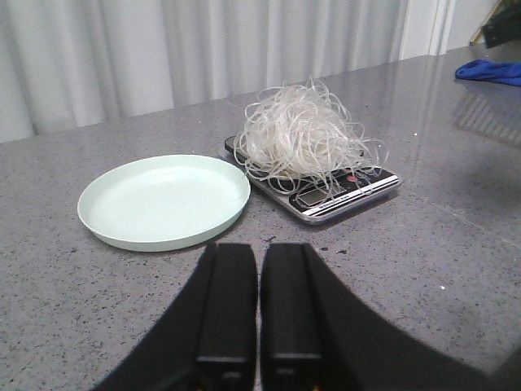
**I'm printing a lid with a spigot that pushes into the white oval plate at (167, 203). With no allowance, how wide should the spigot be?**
Roughly 18cm.

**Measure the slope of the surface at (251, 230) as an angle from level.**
Roughly 0°.

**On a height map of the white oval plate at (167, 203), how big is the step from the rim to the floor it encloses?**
Roughly 2cm.

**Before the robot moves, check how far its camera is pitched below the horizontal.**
Roughly 31°.

